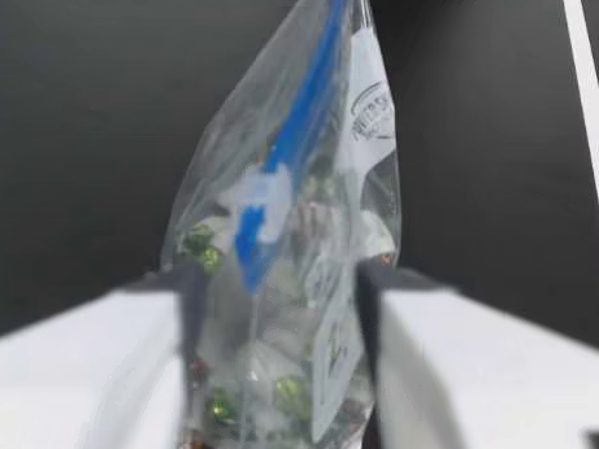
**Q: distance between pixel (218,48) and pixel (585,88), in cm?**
20.7 cm

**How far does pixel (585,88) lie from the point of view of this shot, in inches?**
18.6 in

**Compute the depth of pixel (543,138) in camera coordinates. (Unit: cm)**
44.3 cm

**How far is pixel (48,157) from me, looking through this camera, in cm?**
39.3 cm

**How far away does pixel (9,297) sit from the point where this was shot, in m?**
0.343 m

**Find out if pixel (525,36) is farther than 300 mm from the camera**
yes

